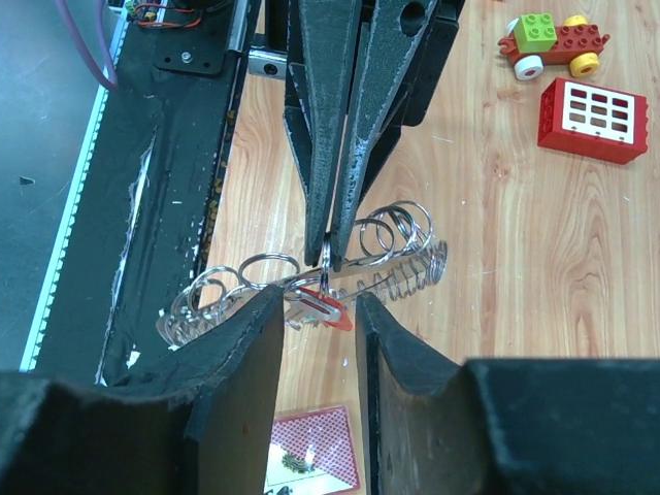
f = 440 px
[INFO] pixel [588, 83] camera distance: 48.3 cm.
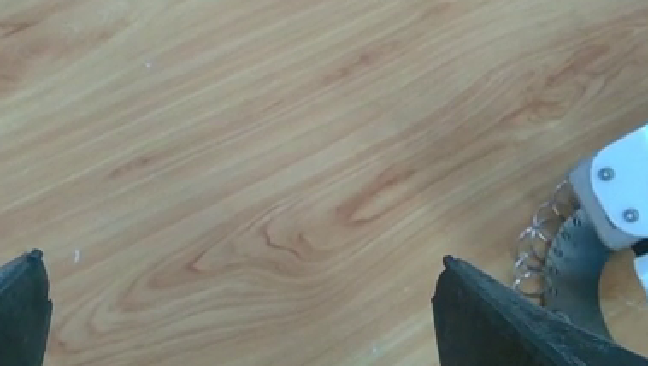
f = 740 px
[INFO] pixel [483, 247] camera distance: 38.4 cm.
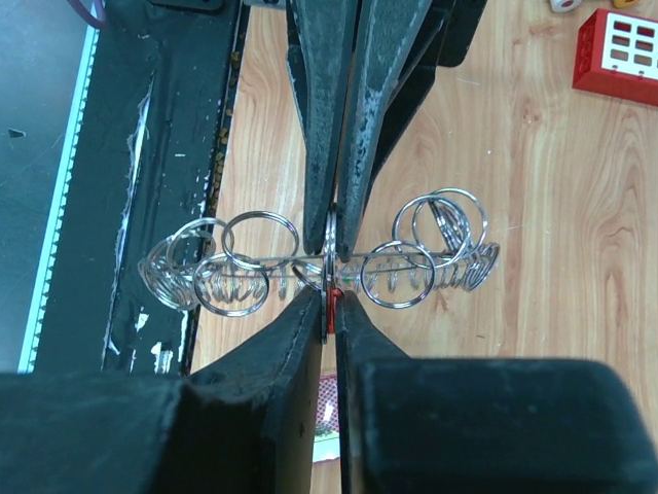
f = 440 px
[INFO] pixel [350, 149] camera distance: 10.4 cm.
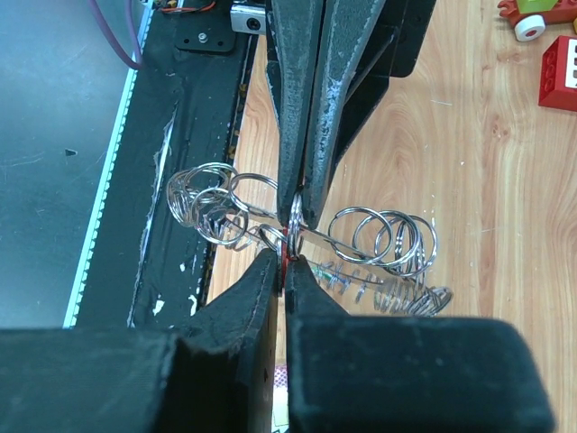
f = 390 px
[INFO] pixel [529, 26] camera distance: 39.7 cm.
